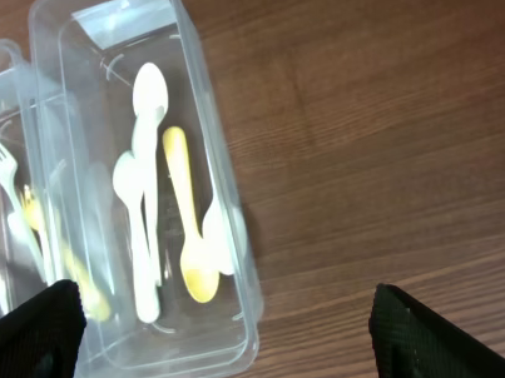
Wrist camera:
Can you tell how far the white spoon at (127, 184) is from the camera?
=> 39cm.
Hey, is the yellow spoon at (199, 273) within 10cm of your fingertips right now?
=> No.
My fingers vs the white spoon at (127, 184): how far apart, left to right?
=> Left 10cm.
